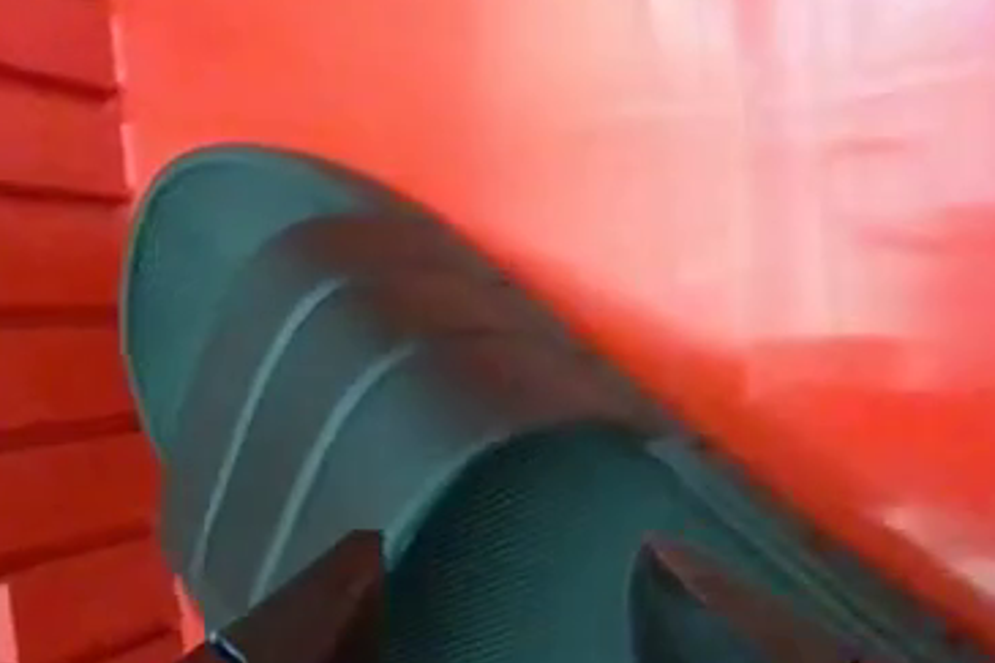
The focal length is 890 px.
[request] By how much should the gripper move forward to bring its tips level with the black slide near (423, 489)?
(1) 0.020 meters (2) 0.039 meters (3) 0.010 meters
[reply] 2
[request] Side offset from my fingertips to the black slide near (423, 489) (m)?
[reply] 0.011 meters to the left.
